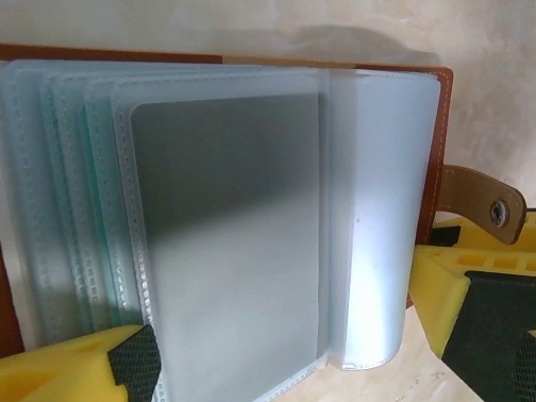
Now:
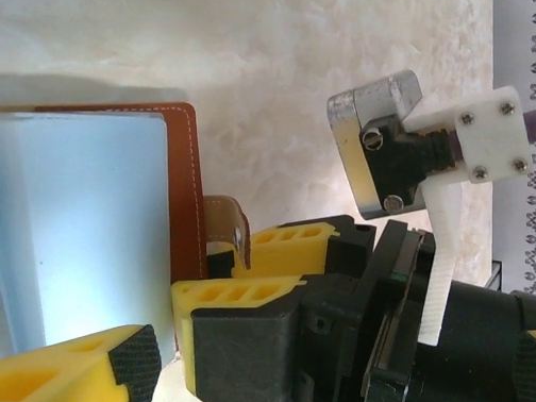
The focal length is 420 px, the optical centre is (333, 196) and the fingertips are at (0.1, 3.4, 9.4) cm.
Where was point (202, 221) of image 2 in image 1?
[438, 190]
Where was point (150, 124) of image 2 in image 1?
[434, 87]
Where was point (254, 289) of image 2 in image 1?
[525, 262]
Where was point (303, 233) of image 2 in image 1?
out of view
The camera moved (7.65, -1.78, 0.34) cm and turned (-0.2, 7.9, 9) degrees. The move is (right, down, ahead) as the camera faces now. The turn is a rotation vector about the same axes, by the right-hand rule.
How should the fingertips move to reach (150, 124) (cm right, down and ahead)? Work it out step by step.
Same point in image 1: (434, 87)
Lens distortion: small
With the camera's turn undone = (434, 87) rotated by (0.2, -7.9, -9) degrees = (357, 78)
Shift in x = 357 - 150 = 207 px
Pixels from centre = 357 - 333 = 24 px
Depth = (focal length × move right - pixels from centre × move ahead) / shift = (420 × 7.65 - 24 × 0.34) / 207 = (3213 - 8.16) / 207 = 3204.84 / 207 = 15.5 cm
Right of the camera = (x - centre x) × depth / focal length = (150 - 333) × 15.5 / 420 = -6.8 cm
Down from the camera = (y - centre y) × depth / focal length = (124 - 196) × 15.5 / 420 = -2.7 cm
Offset = (right, down, depth) - fingertips = (-6.8, -2.7, 15.5) - (0.1, 3.4, 9.4) = (-6.9, -6.1, 6.1) cm
Would the fingertips close on that exact spot? no
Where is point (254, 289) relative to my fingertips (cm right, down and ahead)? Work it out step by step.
Same point in image 1: (525, 262)
Lens distortion: small
With the camera's turn undone = (525, 262) rotated by (0.2, -7.9, -9) degrees = (466, 232)
Shift in x = 466 - 254 = 212 px
Pixels from centre = 466 - 333 = 133 px
Depth = (focal length × move right - pixels from centre × move ahead) / shift = (420 × 7.65 - 133 × 0.34) / 212 = (3213 - 45.22) / 212 = 3167.78 / 212 = 14.9 cm
Right of the camera = (x - centre x) × depth / focal length = (254 - 333) × 14.9 / 420 = -2.8 cm
Down from the camera = (y - centre y) × depth / focal length = (289 - 196) × 14.9 / 420 = 3.3 cm
Offset = (right, down, depth) - fingertips = (-2.8, 3.3, 14.9) - (0.1, 3.4, 9.4) = (-2.9, -0.1, 5.5) cm
Would the fingertips close on that exact spot? no
